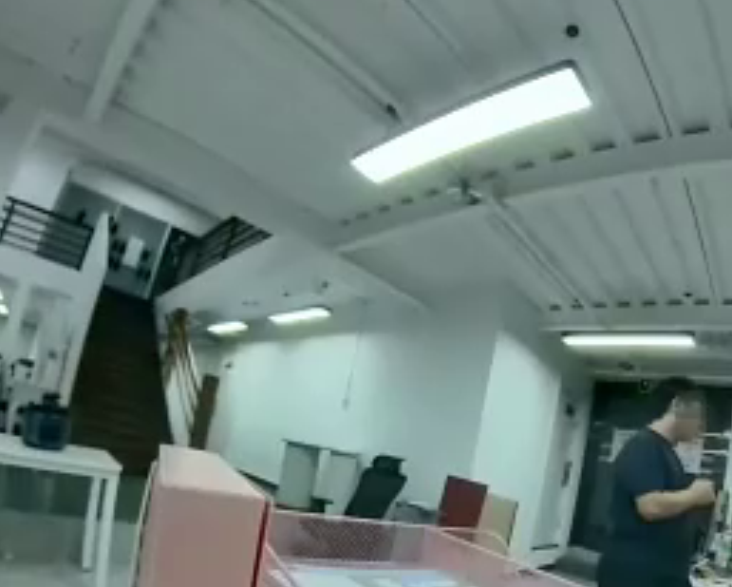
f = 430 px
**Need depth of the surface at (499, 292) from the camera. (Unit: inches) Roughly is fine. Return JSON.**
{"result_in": 149}

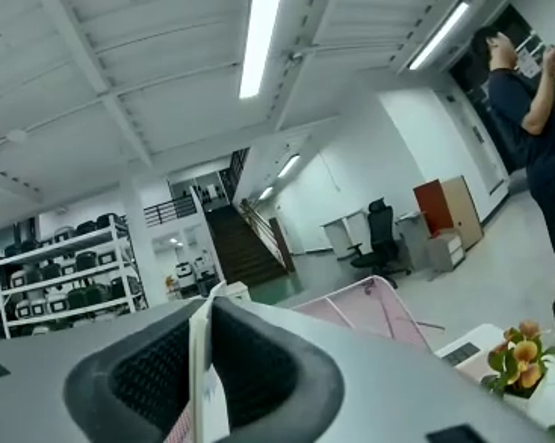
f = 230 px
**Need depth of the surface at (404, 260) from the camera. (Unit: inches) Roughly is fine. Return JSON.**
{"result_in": 123}

